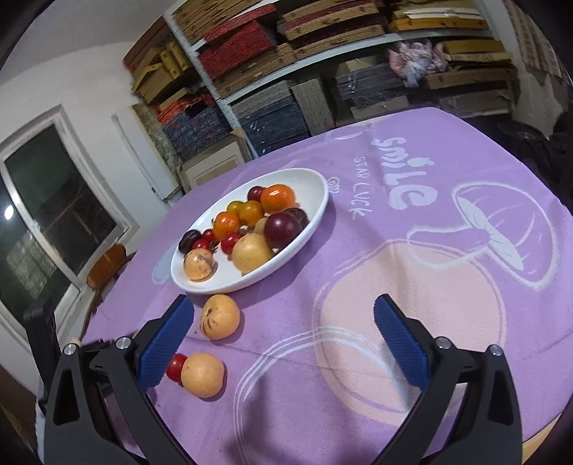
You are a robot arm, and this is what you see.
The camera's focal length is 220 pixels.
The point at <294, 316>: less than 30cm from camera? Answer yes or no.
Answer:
Yes.
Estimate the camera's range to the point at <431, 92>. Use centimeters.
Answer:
I'd estimate 81.8cm.
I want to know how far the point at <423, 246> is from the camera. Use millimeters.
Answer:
176mm, roughly.
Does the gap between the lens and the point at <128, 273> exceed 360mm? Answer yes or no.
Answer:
Yes.
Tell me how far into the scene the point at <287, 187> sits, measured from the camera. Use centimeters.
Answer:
Maybe 30.1cm.
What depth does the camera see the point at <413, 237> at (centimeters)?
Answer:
The camera is 19.0cm from the point at <413, 237>.
